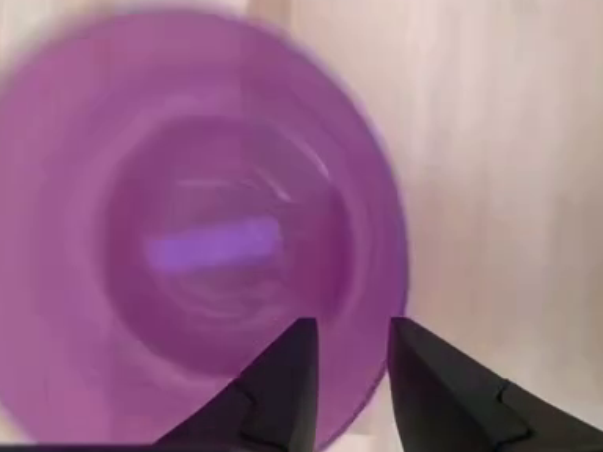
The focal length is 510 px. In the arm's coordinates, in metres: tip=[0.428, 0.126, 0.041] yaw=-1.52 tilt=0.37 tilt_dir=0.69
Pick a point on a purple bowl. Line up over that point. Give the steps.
Purple bowl: pixel (178, 214)
Spot straight below the gripper: (383, 300)
Offset right in the picture ≈ -0.065 m
Offset up in the picture ≈ 0.026 m
Picture right, in the arm's axes = (cos(yaw), sin(yaw)) = (cos(-1.52), sin(-1.52)) = (0.051, -0.999)
Picture up, in the arm's axes = (-sin(yaw), cos(yaw)) = (0.999, 0.051)
Move = offset right × picture right + offset up × picture up = -0.065 × (0.051, -0.999) + 0.026 × (0.999, 0.051) = (0.023, 0.066) m
New position = tip + move = (0.428, 0.126) + (0.023, 0.066) = (0.451, 0.192) m
Distance to move = √(0.023² + 0.066²) = 0.070 m
Lined up before moving (within 0.02 m)? 0.070 ≥ 0.02, so no
